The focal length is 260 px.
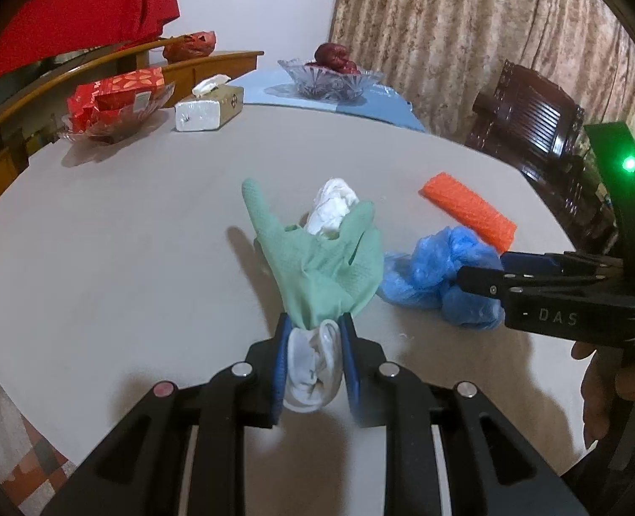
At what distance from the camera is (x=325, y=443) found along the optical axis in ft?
0.390

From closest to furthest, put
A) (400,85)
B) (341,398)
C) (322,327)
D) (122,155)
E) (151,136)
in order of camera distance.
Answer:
1. (322,327)
2. (341,398)
3. (122,155)
4. (151,136)
5. (400,85)

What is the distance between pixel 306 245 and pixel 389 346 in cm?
8.8

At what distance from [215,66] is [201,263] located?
123.1 cm

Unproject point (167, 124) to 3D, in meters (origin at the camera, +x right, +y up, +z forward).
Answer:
(-0.293, 0.260, 0.394)

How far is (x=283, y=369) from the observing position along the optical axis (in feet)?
0.279

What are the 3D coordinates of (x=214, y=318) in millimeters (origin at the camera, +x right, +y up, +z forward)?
(-70, -41, 163)

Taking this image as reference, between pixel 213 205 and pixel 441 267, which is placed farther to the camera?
pixel 213 205

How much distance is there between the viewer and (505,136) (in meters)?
1.301

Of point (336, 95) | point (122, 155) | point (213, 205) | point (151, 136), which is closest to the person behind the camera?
point (213, 205)

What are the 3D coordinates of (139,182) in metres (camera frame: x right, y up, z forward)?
(-0.222, 0.094, 0.259)

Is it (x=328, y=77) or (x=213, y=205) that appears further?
(x=328, y=77)

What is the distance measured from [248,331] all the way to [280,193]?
6.06 inches

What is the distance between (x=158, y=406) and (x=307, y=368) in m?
0.061

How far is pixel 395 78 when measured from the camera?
1.782 m

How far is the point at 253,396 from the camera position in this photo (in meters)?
0.069

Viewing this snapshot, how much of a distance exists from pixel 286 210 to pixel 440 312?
0.544ft

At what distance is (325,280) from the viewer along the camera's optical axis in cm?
14.4

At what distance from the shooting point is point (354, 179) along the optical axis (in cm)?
30.0

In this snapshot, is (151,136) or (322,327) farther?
(151,136)

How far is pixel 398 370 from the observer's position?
75mm

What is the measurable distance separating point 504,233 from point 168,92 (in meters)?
0.582

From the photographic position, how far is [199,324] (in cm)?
15.8
